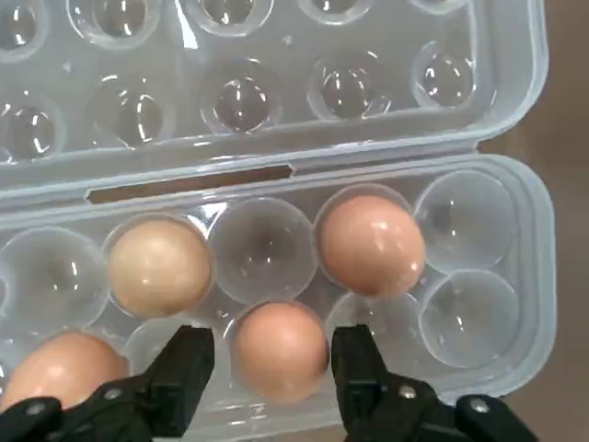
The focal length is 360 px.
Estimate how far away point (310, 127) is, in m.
0.158
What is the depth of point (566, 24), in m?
0.174
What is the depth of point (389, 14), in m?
0.159
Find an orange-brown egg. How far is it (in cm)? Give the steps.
Pixel: (371, 241)
Opposite edges: (319, 245), (424, 245)
Size in the image = 424 − 319 = 105 px
Actual size ≈ 4.4 cm
Distance from the camera = focal length × actual size / size in the image = 360 × 4.4 / 105 = 15.1 cm
